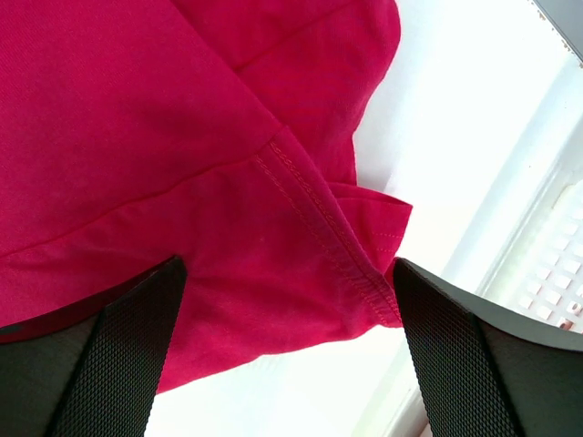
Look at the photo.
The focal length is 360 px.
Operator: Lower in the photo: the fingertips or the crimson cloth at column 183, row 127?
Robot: The fingertips
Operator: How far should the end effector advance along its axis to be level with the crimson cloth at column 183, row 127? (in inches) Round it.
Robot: 1 inch
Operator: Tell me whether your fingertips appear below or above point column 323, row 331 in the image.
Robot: Above
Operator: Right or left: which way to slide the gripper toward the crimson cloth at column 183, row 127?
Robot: Left
